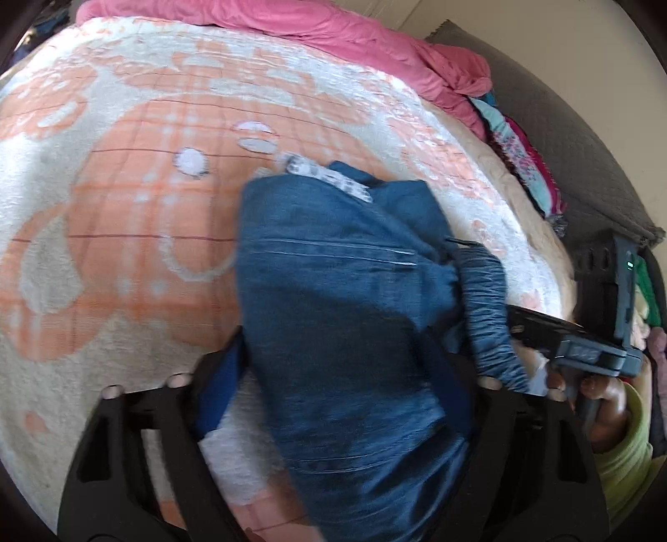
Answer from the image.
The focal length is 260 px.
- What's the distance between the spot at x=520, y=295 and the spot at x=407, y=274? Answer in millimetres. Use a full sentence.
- Measured point to point, the spot at x=520, y=295 and the spot at x=407, y=274 are 243 millimetres apart.
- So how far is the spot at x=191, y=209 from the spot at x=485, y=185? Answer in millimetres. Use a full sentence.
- The actual distance between the spot at x=191, y=209 and the spot at x=485, y=185 is close to 494 millimetres.
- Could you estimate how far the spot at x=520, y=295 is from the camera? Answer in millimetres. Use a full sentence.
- The range from the camera to the spot at x=520, y=295 is 267 millimetres.
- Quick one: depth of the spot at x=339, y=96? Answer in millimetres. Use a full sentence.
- Measured from the camera, the spot at x=339, y=96 is 324 millimetres away.
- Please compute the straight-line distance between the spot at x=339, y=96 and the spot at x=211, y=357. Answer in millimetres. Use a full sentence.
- Measured point to point, the spot at x=339, y=96 and the spot at x=211, y=357 are 377 millimetres apart.
